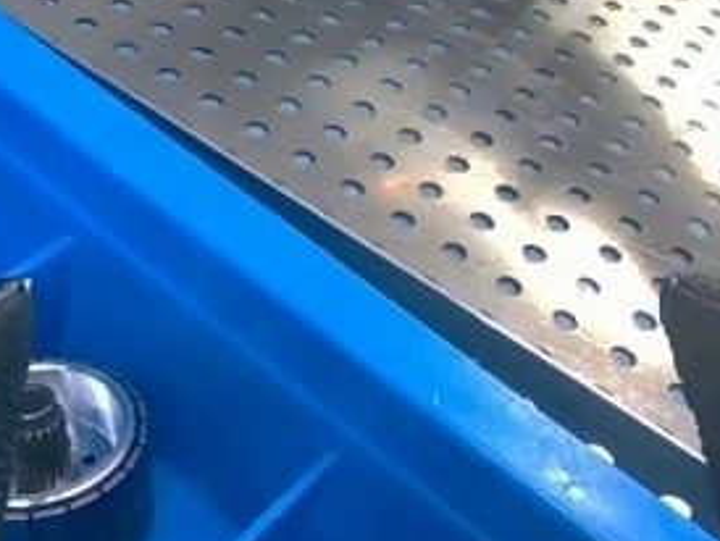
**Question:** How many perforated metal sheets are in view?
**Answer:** There is one perforated metal sheet.

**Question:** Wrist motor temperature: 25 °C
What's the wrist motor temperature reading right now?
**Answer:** The wrist motor is reading 25 °C.

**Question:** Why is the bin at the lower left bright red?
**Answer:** It isn't red, it's blue.

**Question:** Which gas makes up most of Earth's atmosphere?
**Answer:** Nitrogen.

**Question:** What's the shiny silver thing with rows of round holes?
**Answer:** It's a perforated metal sheet.

**Question:** I want to know how far the steel tray @ 503,111 is from the camera.
**Answer:** 0.30 m.

**Question:** How far does the camera sit from the surface at 371,253?
**Answer:** 0.18 m.

**Question:** Say how far the surface at 335,66 is from the surface at 82,35.
**Answer:** 0.07 m.

